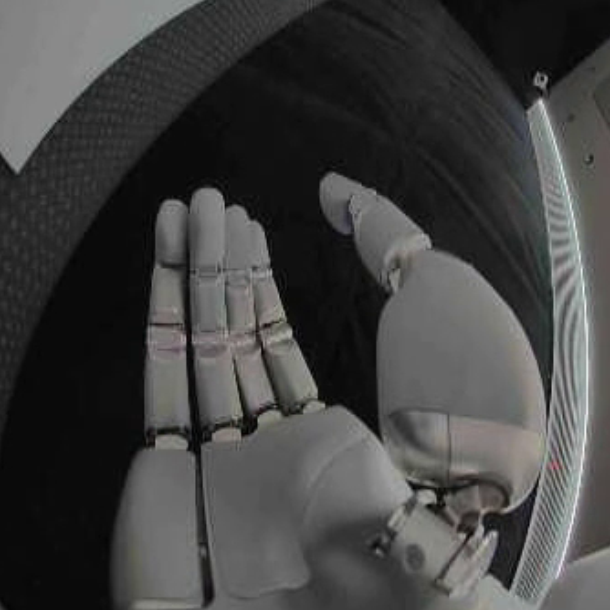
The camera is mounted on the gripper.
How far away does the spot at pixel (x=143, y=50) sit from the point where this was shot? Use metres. 0.123
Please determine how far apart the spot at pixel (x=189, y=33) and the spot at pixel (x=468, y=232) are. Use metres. 1.162
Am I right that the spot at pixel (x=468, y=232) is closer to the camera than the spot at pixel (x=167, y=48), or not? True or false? false
